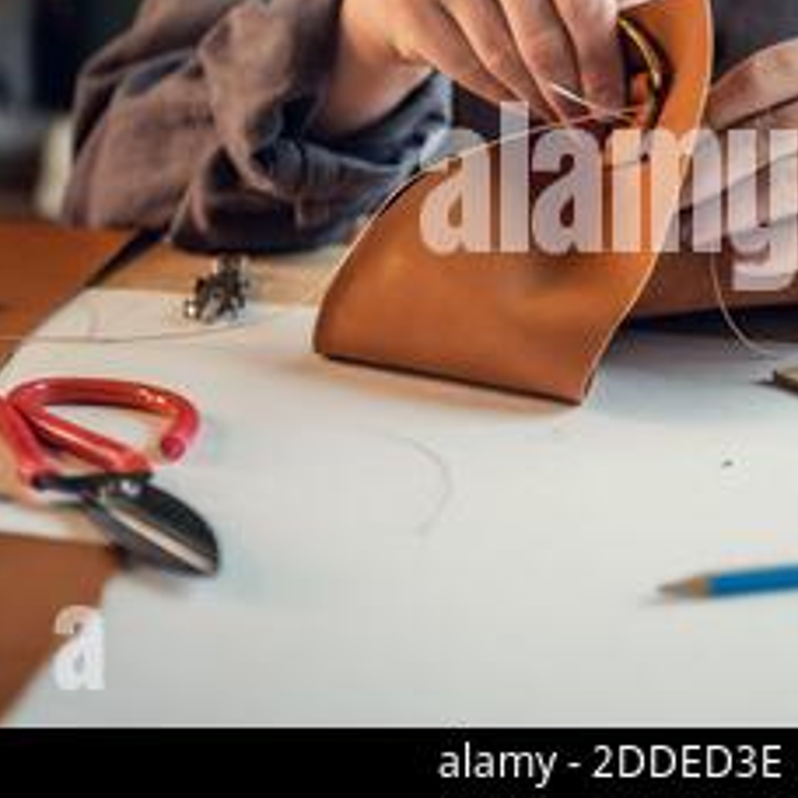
how far away is the brown leather piece at pixel (x=533, y=285) from the camera in this shot

about 1.29 m

How far does the camera sit from the scissors at pixel (x=40, y=467)?

about 1.17 m

